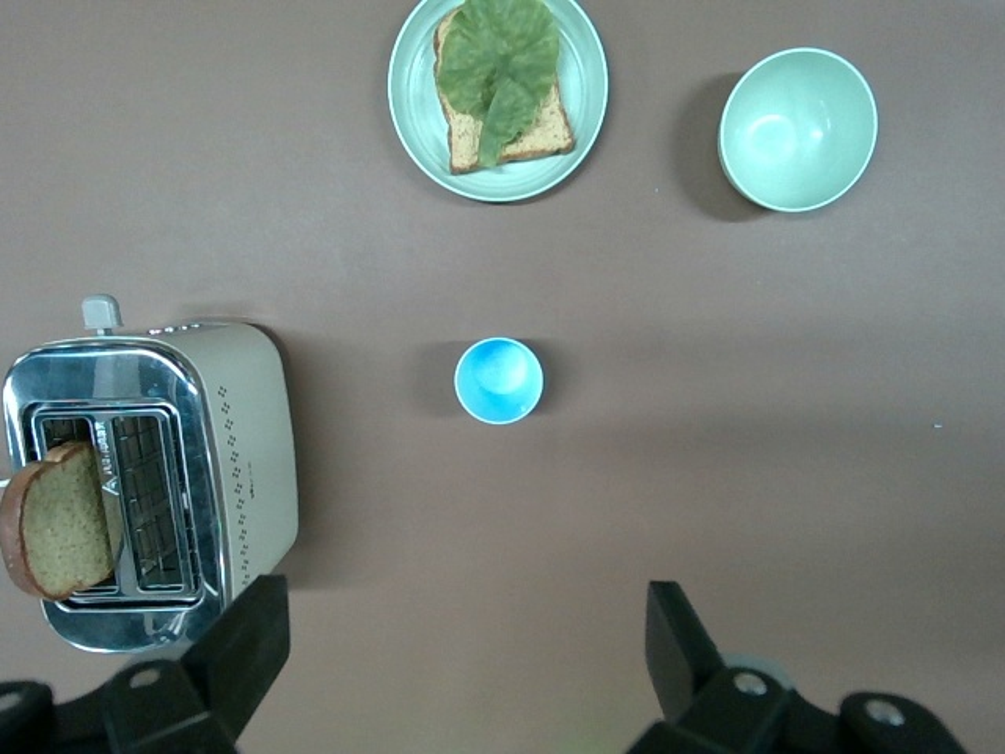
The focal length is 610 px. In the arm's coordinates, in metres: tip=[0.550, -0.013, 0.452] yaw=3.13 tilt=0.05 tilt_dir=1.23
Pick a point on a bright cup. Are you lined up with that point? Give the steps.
Bright cup: at (501, 380)
Going straight down, the gripper lands at: (504, 386)
Error right in the picture ≈ -0.002 m
Error up in the picture ≈ 0.006 m
Picture right, in the arm's axes = (cos(yaw), sin(yaw)) = (cos(3.13), sin(3.13)) = (-1.000, 0.012)
Picture up, in the arm's axes = (-sin(yaw), cos(yaw)) = (-0.012, -1.000)
Move = error right × picture right + error up × picture up = -0.002 × (-1.000, 0.012) + 0.006 × (-0.012, -1.000) = (0.002, -0.006) m
New position = tip + move = (0.550, -0.013) + (0.002, -0.006) = (0.552, -0.019) m
Distance to move = √(0.002² + (-0.006)²) = 0.006 m
Lined up (within 0.02 m)? 0.006 < 0.02, so yes
